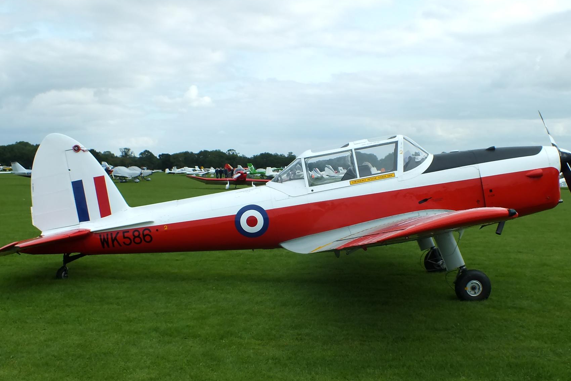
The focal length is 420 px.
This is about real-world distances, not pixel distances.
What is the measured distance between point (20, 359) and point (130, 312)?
1394 millimetres

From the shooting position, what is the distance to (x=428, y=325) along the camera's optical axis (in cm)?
465

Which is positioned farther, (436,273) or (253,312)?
(436,273)

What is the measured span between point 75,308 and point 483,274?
17.1ft

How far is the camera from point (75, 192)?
21.4 ft

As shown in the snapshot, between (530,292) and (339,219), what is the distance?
9.43 ft

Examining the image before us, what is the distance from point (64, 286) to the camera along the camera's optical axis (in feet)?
20.2

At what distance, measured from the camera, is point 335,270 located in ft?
24.1

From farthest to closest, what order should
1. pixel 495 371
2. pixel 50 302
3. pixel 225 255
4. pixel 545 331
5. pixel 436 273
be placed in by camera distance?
pixel 225 255
pixel 436 273
pixel 50 302
pixel 545 331
pixel 495 371

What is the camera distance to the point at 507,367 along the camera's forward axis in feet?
12.0

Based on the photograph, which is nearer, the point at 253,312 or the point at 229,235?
the point at 253,312

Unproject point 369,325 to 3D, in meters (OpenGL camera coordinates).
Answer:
(0.94, -1.50, -4.66)

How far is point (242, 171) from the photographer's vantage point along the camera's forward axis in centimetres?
3704

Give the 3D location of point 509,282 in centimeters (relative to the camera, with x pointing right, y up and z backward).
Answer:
(342, -141, -643)

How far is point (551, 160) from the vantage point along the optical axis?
5810mm

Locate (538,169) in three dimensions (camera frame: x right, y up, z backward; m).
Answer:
(3.44, 0.29, -5.76)

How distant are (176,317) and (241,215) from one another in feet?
5.82

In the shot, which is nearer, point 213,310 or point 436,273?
point 213,310

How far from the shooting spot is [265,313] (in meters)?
5.10

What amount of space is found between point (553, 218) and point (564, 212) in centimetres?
226

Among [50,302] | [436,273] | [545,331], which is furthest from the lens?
[436,273]

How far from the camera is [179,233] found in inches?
245

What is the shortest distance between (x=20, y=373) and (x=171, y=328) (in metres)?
1.45
